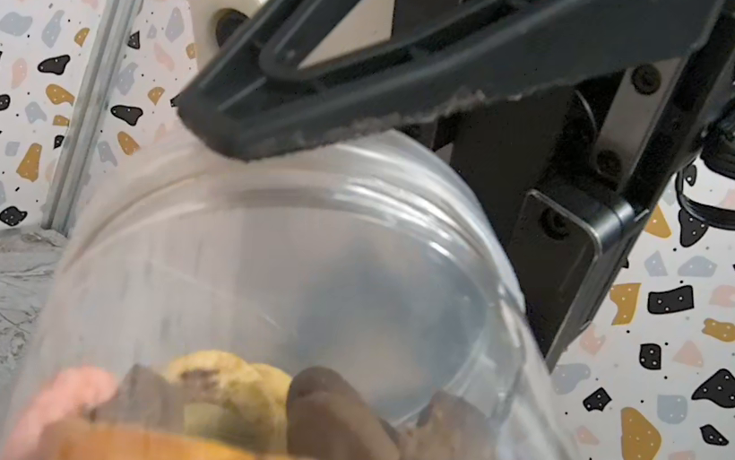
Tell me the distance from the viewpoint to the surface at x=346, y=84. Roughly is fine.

The camera is 8 cm from the surface at x=346, y=84.

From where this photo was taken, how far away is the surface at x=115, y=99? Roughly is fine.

79 cm from the camera.

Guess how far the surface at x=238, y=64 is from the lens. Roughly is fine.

Depth: 9 cm.

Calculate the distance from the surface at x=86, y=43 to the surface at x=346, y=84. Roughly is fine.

Somewhere around 78 cm.

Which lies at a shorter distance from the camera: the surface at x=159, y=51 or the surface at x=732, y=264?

That's the surface at x=732, y=264.

